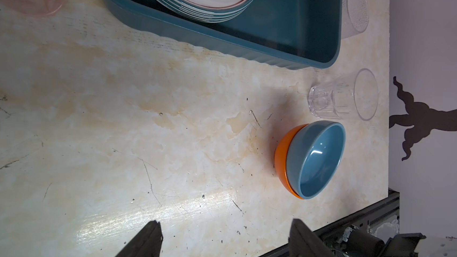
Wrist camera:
[request] Does the orange bowl at column 282, row 159 lie to the right of the claw here?
A: No B: Yes
[reply] B
[request] Is the blue bowl at column 317, row 159 left or right of the fingertips from this viewpoint?
A: right B: left
[reply] A
